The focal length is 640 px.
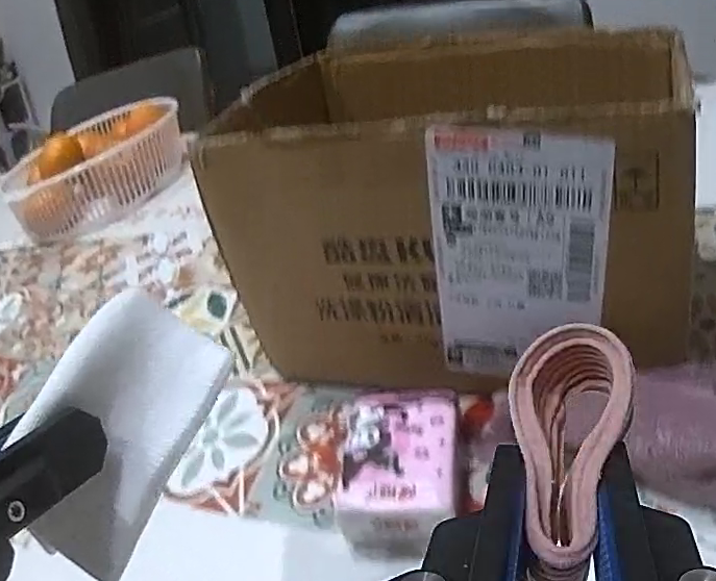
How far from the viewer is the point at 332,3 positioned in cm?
348.8

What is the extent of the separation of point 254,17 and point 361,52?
62.00 inches

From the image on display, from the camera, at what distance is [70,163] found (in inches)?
28.94

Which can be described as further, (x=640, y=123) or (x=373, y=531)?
(x=373, y=531)

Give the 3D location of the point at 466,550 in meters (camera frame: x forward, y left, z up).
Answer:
(0.085, -0.014, -0.037)

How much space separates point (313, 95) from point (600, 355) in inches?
12.63

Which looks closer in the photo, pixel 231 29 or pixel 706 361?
pixel 706 361

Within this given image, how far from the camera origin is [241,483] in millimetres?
322

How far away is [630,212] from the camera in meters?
0.228

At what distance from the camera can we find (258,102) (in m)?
0.356

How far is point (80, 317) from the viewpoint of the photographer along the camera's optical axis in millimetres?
529

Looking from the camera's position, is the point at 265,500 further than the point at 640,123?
Yes

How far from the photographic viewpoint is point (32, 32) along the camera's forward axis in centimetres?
195.7

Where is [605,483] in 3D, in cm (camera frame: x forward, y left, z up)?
(9.7, -4.0, -3.3)

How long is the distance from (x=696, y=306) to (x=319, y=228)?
8.52 inches

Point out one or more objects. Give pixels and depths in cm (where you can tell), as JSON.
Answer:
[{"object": "pink tissue pack", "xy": [400, 461], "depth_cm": 26.7}, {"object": "coiled pink band", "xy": [574, 398]}, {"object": "box", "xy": [444, 224], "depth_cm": 26.5}, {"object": "purple towel", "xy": [706, 425], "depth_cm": 20.9}]

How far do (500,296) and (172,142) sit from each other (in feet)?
1.918

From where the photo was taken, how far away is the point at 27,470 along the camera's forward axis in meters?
0.133
